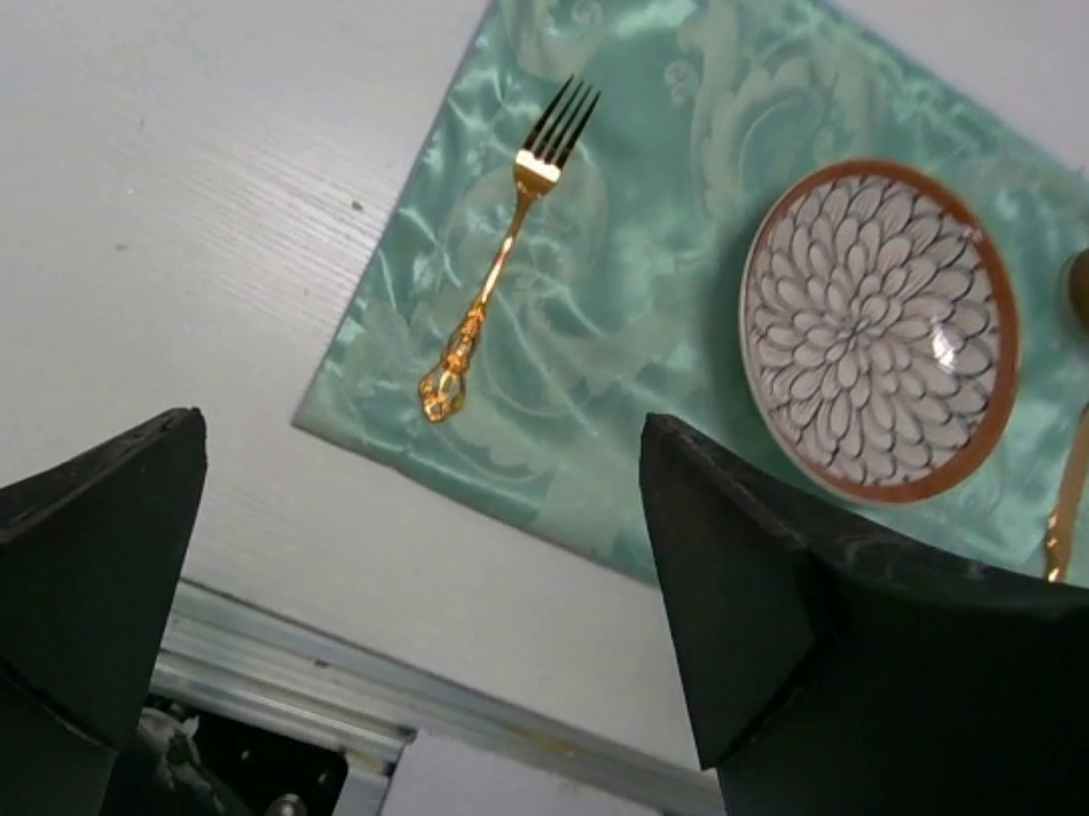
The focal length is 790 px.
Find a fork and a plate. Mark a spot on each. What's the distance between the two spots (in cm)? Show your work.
Fork: at (545, 151), depth ≈ 44.8 cm
Plate: at (879, 328), depth ≈ 49.3 cm
Difference in the image plane ≈ 23.8 cm
Depth difference = 49.3 − 44.8 = 4.5 cm
Total distance = √(difference in the image plane² + depth difference²) = √(23.8² + 4.5²) = 24.2 cm
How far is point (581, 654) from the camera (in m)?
0.433
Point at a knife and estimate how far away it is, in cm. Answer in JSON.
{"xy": [1061, 519], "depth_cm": 52.7}
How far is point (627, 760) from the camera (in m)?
0.436
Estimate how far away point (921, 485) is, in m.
0.465
